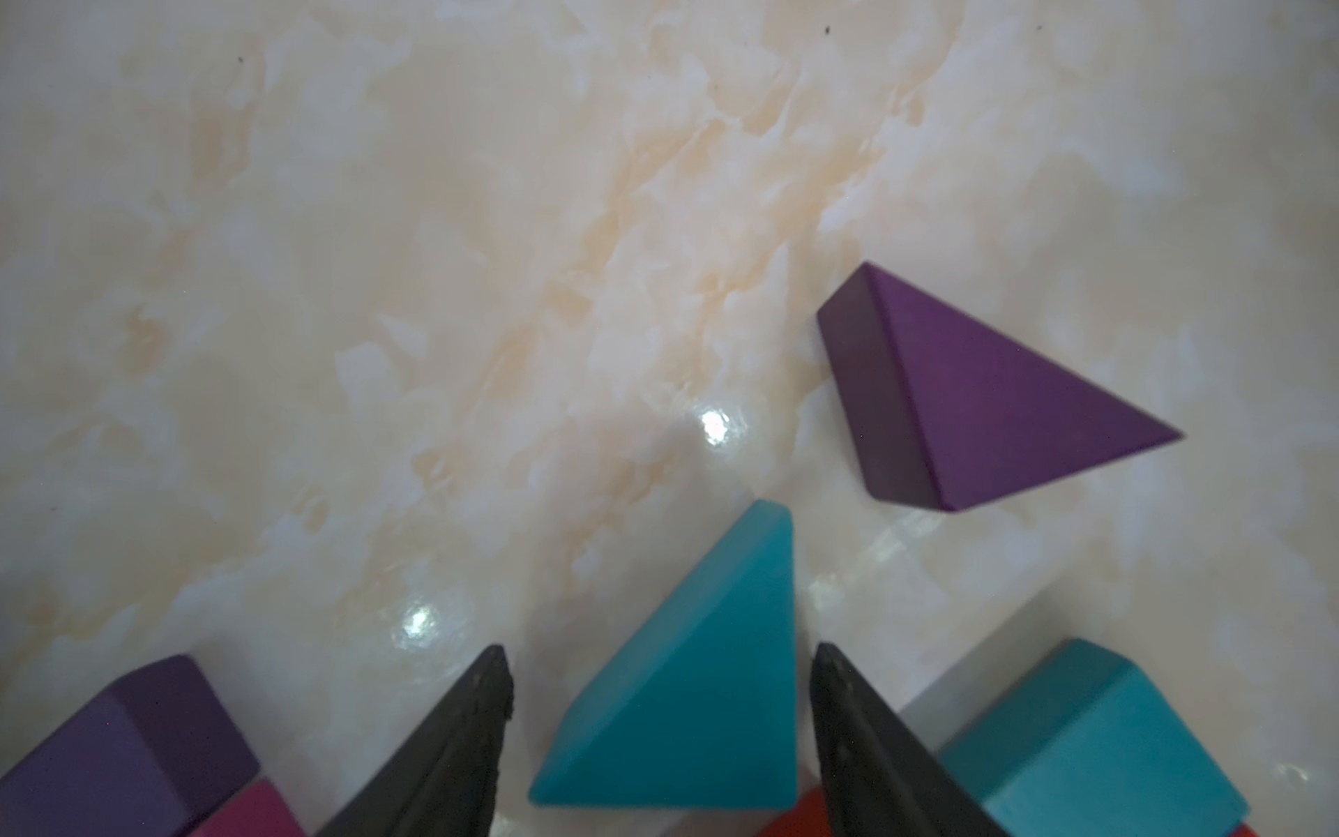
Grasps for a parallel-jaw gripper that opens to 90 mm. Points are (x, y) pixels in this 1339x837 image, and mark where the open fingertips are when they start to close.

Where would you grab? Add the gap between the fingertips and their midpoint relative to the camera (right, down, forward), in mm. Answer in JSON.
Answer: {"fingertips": [[780, 313], [1085, 503]], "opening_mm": 71, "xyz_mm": [55, 0, 98]}

